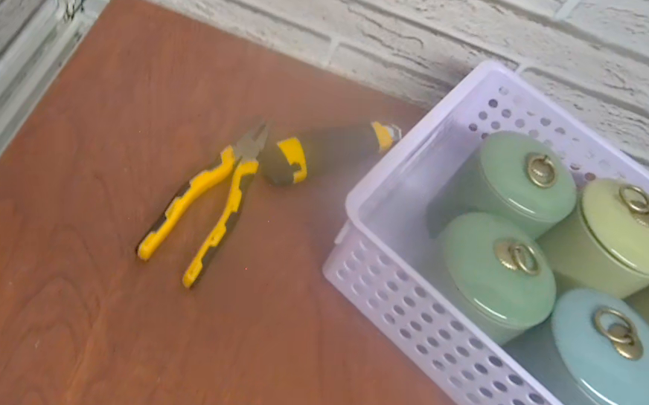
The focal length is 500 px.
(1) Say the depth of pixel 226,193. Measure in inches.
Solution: Estimated at 16.7 in.
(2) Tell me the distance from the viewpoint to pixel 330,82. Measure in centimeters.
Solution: It's roughly 55.4 cm from the lens.
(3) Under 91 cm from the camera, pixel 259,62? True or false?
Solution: True.
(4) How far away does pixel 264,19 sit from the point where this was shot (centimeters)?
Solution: The camera is 55.1 cm from pixel 264,19.
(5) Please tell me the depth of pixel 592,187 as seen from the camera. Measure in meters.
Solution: 0.432 m.
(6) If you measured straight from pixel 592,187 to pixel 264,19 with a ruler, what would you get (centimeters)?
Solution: Looks like 34.4 cm.
